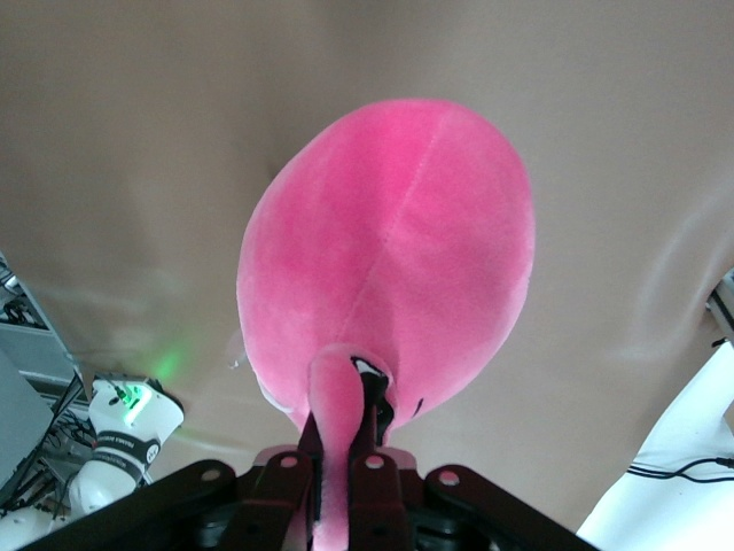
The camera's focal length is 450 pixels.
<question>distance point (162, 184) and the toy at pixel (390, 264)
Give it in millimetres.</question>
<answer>about 577 mm</answer>
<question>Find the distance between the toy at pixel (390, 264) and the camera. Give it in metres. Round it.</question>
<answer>about 0.17 m</answer>
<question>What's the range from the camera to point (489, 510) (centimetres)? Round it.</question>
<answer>about 10 cm</answer>
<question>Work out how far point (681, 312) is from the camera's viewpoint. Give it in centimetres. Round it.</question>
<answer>about 61 cm</answer>
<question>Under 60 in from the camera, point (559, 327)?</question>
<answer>yes</answer>
